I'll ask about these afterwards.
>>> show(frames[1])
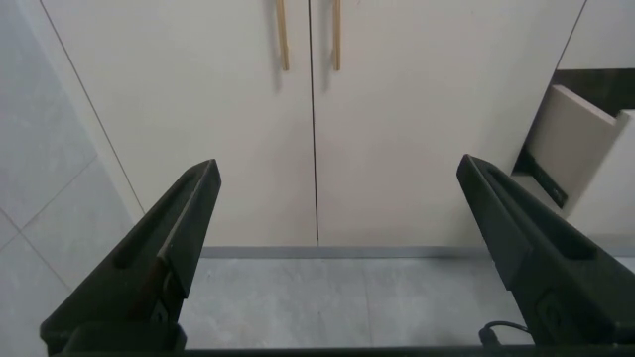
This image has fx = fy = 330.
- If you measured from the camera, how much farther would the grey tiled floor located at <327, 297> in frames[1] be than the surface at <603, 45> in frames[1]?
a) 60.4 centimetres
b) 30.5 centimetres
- b) 30.5 centimetres
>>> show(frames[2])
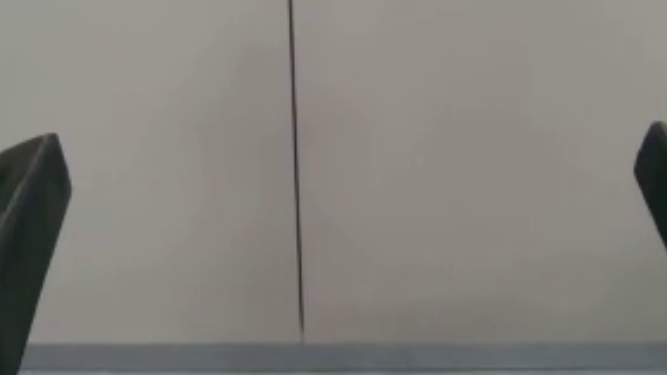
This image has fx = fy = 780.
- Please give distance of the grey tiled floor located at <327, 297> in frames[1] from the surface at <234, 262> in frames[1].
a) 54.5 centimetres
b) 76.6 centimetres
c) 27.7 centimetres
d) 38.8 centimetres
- c) 27.7 centimetres
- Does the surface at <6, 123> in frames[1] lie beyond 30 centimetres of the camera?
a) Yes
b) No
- a) Yes
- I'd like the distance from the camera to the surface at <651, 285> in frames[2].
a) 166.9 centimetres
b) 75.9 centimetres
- b) 75.9 centimetres
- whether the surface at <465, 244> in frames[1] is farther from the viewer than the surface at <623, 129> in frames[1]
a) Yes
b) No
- a) Yes
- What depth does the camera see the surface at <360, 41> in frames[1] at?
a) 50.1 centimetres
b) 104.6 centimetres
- a) 50.1 centimetres
